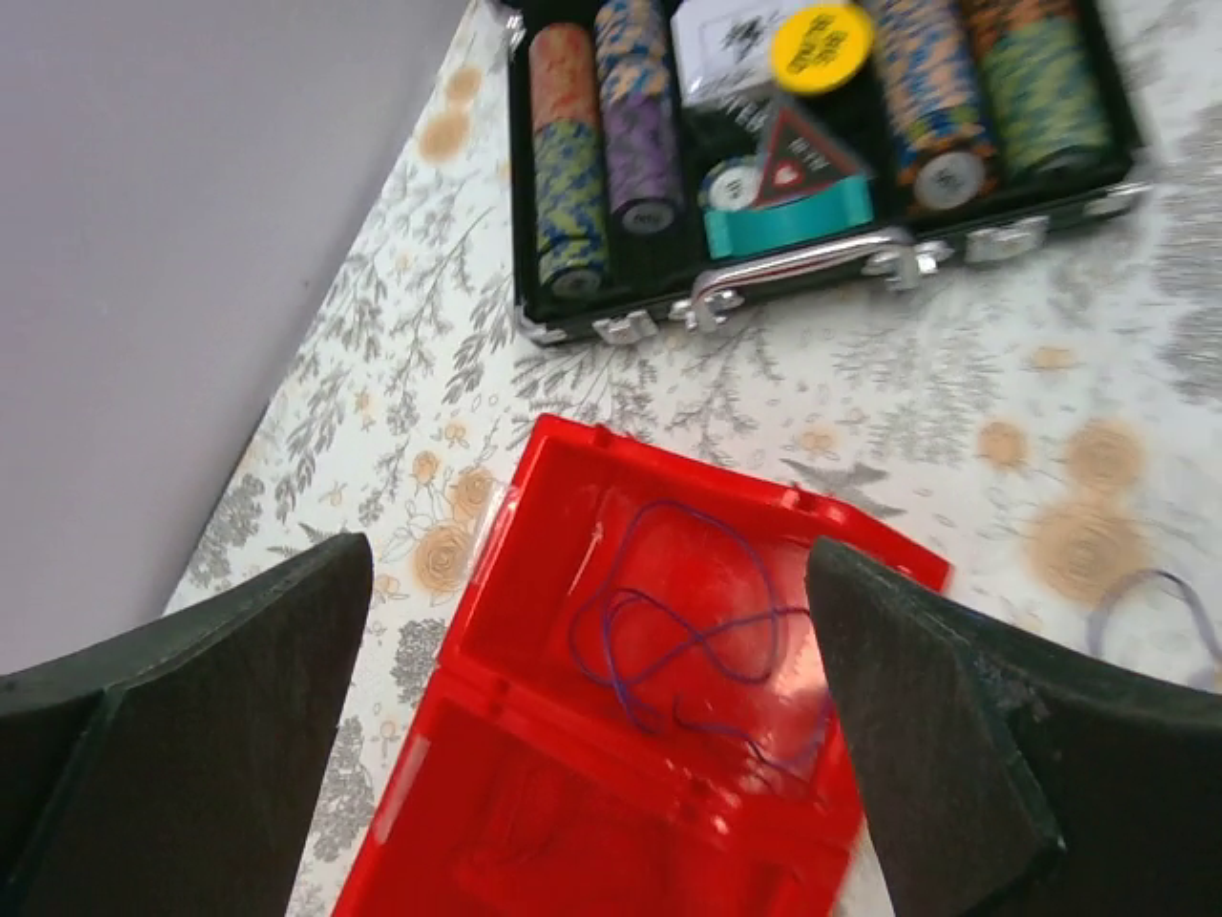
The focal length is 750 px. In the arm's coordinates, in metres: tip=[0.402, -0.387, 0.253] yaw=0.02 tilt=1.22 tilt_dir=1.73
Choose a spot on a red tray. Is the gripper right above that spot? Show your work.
Red tray: pixel (531, 803)
Spot straight below the gripper: (763, 645)
Gap right in the image: about -0.116 m
Gap up in the image: about -0.073 m
Image right, in the arm's axes = (cos(yaw), sin(yaw)) = (cos(0.02), sin(0.02)) = (1.000, 0.020)
Image up, in the arm's axes = (-sin(yaw), cos(yaw)) = (-0.020, 1.000)
Move = gap right * image right + gap up * image up = -0.116 * (1.000, 0.020) + (-0.073) * (-0.020, 1.000) = (-0.115, -0.075) m
New position = tip + move = (0.402, -0.387) + (-0.115, -0.075) = (0.287, -0.462) m
Length of the move = sqrt((-0.115)^2 + (-0.075)^2) = 0.137 m
Lined up (within 0.02 m)? 0.137 >= 0.02, so no
